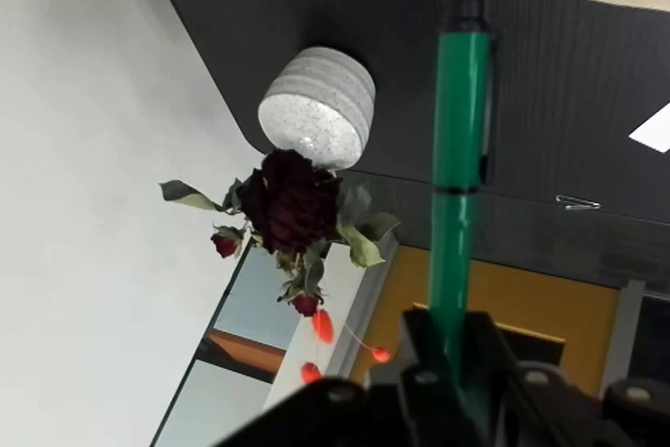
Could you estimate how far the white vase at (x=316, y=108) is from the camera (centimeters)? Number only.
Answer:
37.8
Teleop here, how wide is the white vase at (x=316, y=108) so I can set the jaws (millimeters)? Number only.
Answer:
69
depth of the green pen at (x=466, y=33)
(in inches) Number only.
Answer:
5.4
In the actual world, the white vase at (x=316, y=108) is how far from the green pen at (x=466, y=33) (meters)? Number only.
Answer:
0.251
